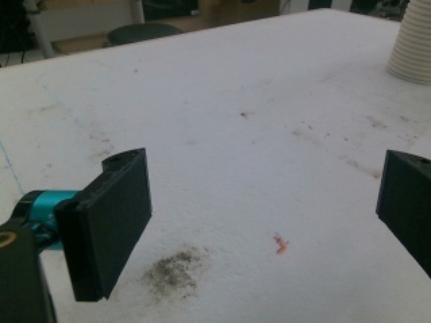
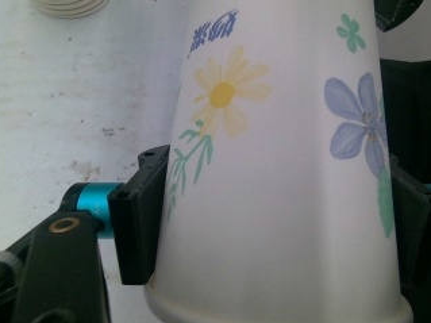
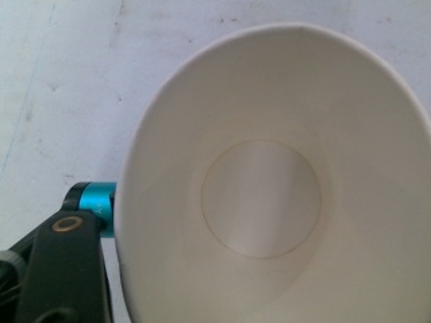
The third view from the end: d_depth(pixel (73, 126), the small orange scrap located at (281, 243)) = 4 inches
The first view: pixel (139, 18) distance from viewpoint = 72 inches
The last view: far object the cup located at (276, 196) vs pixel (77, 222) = the cup located at (276, 196)
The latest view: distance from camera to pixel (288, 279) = 4 inches
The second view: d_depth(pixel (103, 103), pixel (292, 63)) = 6 inches
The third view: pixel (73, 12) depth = 7 inches
